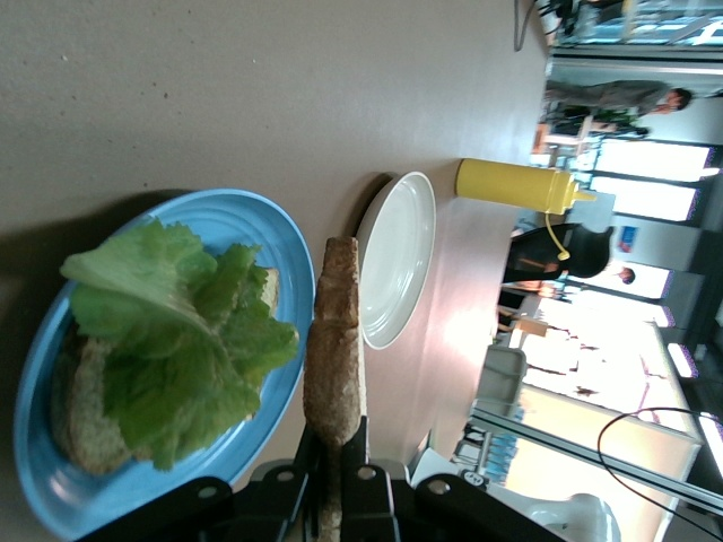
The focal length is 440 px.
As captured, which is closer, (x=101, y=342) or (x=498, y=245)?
(x=101, y=342)

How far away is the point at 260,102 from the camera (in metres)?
0.276

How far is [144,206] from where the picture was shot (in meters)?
0.222

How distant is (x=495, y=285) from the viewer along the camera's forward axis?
1411 mm

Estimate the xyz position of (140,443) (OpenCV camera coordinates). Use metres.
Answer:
(-0.110, 0.082, 0.214)

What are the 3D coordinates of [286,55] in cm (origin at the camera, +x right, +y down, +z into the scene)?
(-5.2, -14.5, 28.7)

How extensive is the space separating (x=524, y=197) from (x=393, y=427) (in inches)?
16.78

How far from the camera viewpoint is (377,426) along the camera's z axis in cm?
64.8

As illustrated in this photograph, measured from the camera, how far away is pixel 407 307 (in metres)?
0.580

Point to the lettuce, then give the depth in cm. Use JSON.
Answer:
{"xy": [170, 339], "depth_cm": 21.2}

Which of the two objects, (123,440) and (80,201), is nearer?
(80,201)

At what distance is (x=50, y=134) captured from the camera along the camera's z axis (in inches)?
6.91

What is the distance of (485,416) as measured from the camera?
1.665 meters

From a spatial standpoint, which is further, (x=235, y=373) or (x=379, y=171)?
(x=379, y=171)

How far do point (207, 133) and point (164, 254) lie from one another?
0.307 feet

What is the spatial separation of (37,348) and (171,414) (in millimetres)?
73

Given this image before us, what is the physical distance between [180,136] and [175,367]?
122 mm

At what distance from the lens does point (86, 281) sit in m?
0.152
